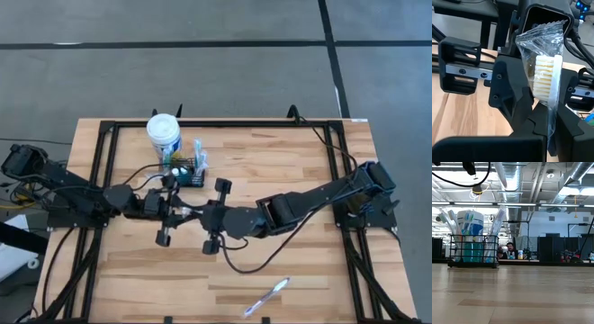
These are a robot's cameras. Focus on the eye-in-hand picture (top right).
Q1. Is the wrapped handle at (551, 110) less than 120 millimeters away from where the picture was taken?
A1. yes

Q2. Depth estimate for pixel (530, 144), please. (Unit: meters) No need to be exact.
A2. Maybe 0.03 meters.

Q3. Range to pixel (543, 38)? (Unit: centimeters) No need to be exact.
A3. 11 centimeters.

